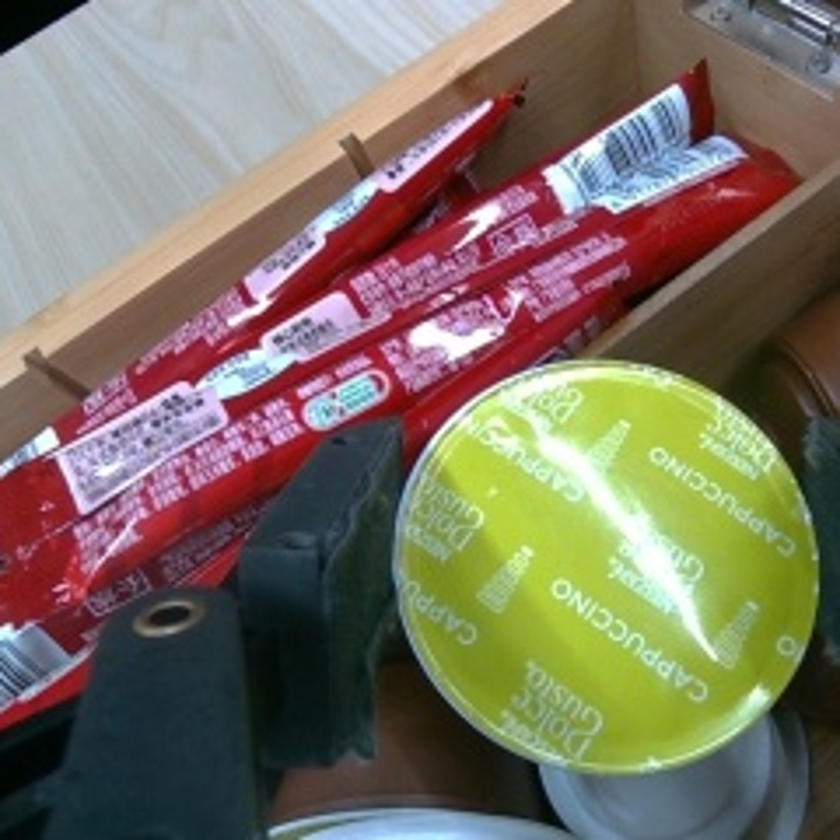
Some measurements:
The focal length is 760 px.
If the arm carries something sideways from the red packets at x=320, y=351 to the yellow-lidded coffee capsule at x=607, y=561, which direction does it move across the picture, left or right? right
To put the yellow-lidded coffee capsule at x=607, y=561 at the image centre by turning the camera, should the camera turn right or left? right
